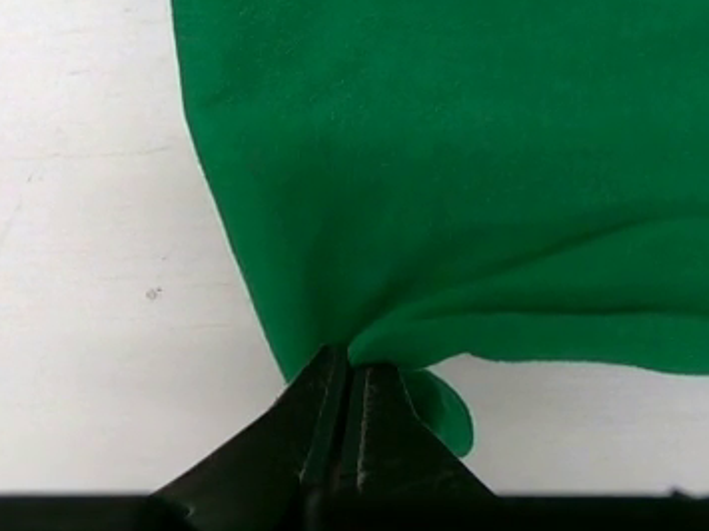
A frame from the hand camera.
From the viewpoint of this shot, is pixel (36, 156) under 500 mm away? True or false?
true

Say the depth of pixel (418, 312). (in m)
0.206 m

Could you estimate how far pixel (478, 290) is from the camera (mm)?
201 mm

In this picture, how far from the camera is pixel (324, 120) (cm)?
19.5 cm

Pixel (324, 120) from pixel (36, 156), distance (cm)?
8.8 cm

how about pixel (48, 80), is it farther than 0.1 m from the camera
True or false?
true

